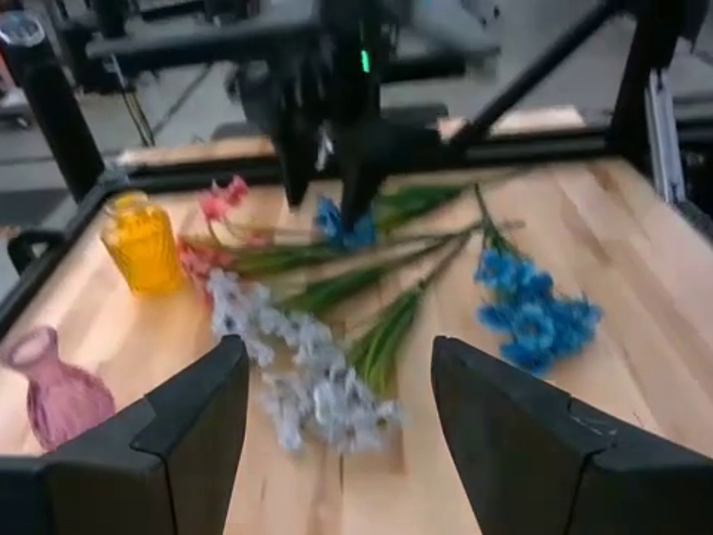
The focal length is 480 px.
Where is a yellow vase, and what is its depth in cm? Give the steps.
Pixel: (137, 231)
Opposite edges: (126, 194), (152, 294)
Apparent span = √((152 − 126)² + (294 − 194)²) = 103 px
Real span ≈ 11.1 cm
Distance from the camera = focal length × real span ÷ apparent span = 480 × 11.1 ÷ 103 = 51.7 cm
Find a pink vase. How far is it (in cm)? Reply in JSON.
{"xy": [72, 406], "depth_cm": 34.6}
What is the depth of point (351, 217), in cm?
39.4
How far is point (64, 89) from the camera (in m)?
1.395
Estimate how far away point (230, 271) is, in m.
0.502
